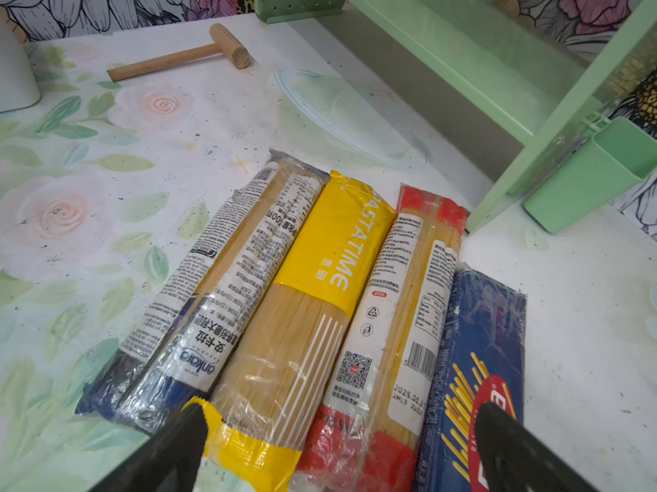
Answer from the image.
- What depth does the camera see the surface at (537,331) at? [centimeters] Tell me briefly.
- Looks like 27.5 cm.
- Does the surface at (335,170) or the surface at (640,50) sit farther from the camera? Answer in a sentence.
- The more distant is the surface at (335,170).
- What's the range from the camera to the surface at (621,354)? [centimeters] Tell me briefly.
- Looks like 27.4 cm.
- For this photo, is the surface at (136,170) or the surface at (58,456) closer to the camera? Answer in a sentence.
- That would be the surface at (58,456).
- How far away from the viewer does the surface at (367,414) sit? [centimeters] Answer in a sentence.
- Its depth is about 18.9 cm.
